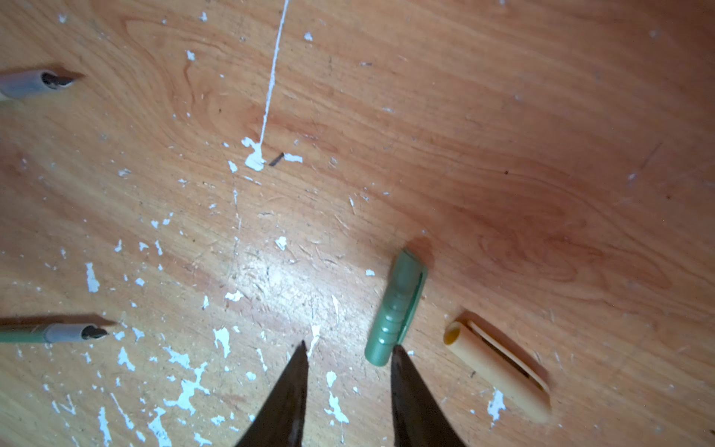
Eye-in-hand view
- the mint green pen cap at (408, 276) lateral position vs fingertips: right by 3 centimeters
- TCP to the mint green pen cap along tool axis: 3 centimeters
